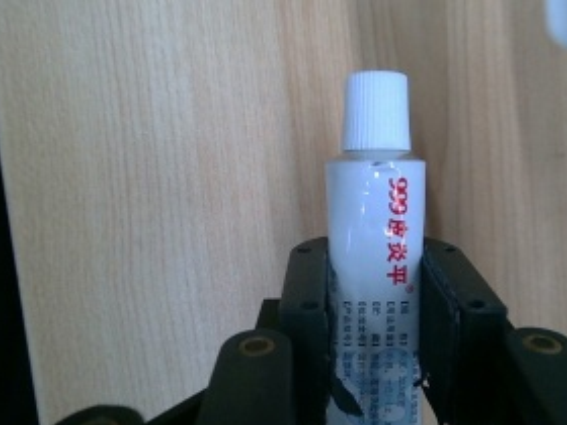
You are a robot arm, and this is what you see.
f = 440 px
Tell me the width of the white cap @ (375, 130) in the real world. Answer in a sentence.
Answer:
From the image, the width of the white cap @ (375, 130) is estimated at 1.3 cm.
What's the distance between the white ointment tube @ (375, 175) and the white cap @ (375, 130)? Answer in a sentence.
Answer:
The real-world distance between the white ointment tube @ (375, 175) and the white cap @ (375, 130) is approximately 1.0 cm.
